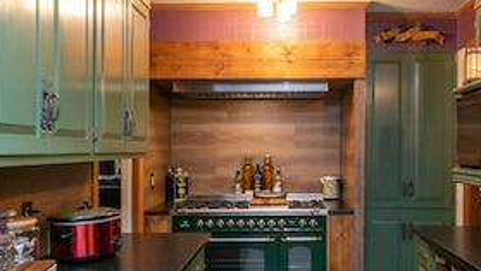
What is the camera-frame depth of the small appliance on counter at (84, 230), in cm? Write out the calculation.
Edge pixels: (48, 232), (121, 232)
True size across the view ≈ 31.0 cm
Apparent size = 121 - 48 = 73 px
Focal length ≈ 500 px
Distance = focal length * true size / apparent size = 500 * 31.0 / 73 = 212.3 cm
